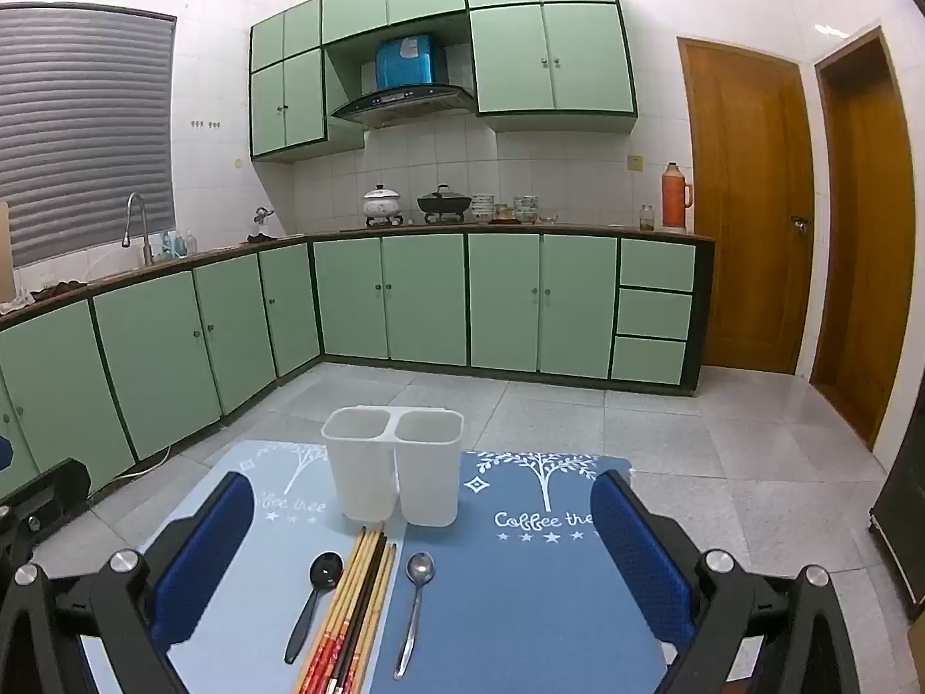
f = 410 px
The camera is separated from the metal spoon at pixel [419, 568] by three hundred eighty-six millimetres.
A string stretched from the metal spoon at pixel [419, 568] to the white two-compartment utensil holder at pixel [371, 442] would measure one hundred forty-three millimetres.
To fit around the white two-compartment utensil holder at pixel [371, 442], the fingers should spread one hundred forty-two millimetres.
